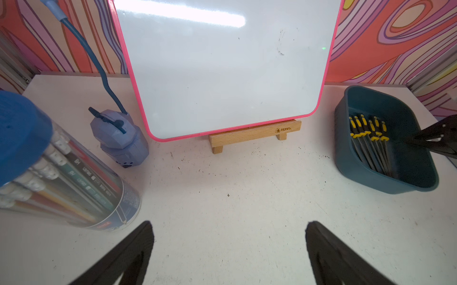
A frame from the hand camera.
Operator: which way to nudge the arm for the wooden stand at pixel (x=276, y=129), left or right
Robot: For the wooden stand at pixel (x=276, y=129), it's right.
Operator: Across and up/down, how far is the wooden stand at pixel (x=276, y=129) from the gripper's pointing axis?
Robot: You'd move 9.4 cm to the right and 3.5 cm down.
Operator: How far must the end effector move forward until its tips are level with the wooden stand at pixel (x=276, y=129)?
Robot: I'd say 22.7 cm.
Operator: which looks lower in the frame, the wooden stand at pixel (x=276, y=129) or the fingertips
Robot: The fingertips are lower in the frame.
